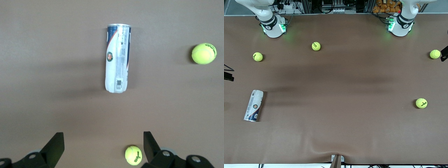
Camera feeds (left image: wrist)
**Question:** sideways + vertical offset from gripper axis to the can @ x=118, y=58
(in cm)
**Answer:** right: 3.1 and up: 11.0

